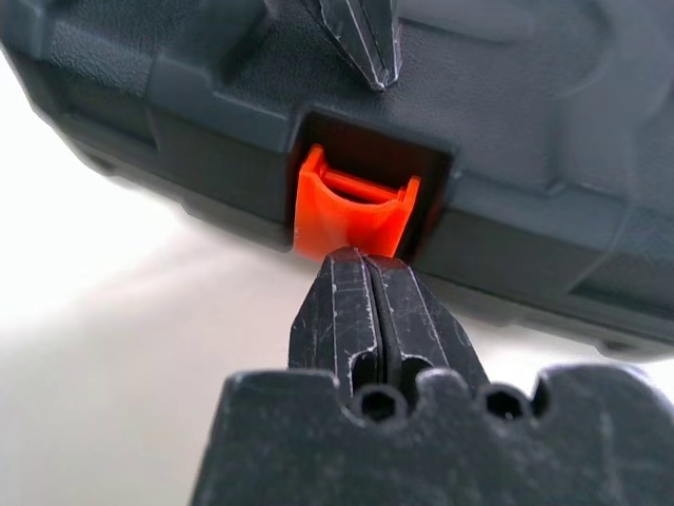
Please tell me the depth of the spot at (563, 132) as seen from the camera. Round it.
10 cm

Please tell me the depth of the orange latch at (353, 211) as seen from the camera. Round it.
9 cm

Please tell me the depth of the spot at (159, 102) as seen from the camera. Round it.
10 cm

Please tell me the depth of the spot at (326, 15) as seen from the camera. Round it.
9 cm

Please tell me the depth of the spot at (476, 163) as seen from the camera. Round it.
9 cm

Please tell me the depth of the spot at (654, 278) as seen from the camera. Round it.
9 cm

